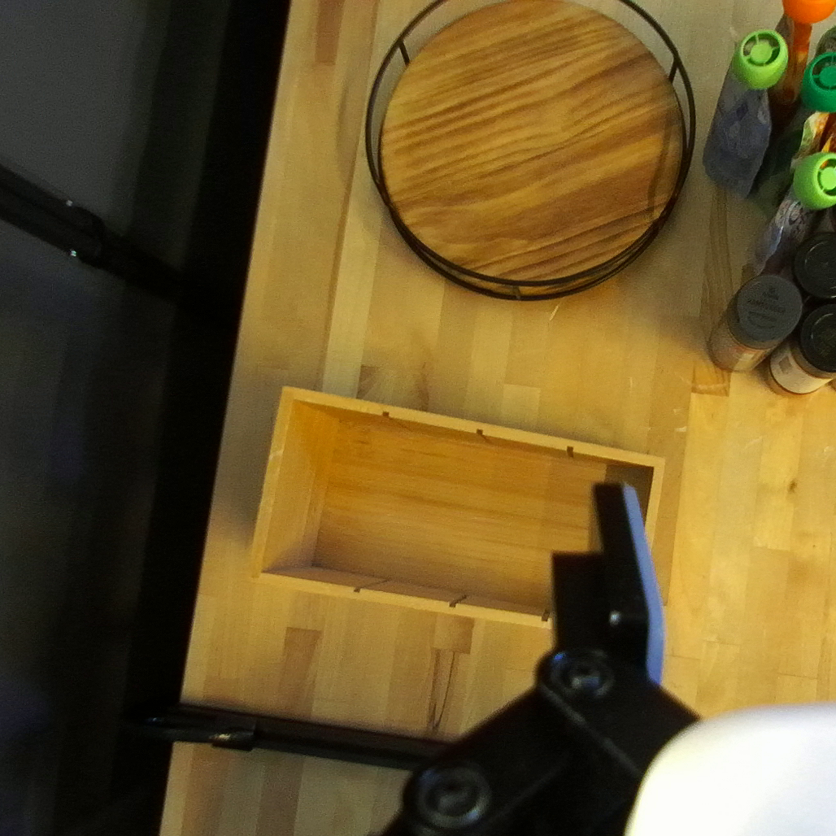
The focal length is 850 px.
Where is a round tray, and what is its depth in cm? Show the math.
Pixel: (529, 120)
Endpoints: (366, 149), (692, 149)
Apparent span = 692 − 366 = 326 px
Real span ≈ 24.9 cm
Depth = focal length × real span / apparent span = 850 × 24.9 / 326 = 64.9 cm
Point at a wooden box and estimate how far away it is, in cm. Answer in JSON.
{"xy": [425, 504], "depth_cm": 63.9}
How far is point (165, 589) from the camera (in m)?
0.877
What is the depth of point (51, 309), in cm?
68.5
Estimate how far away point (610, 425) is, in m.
0.643
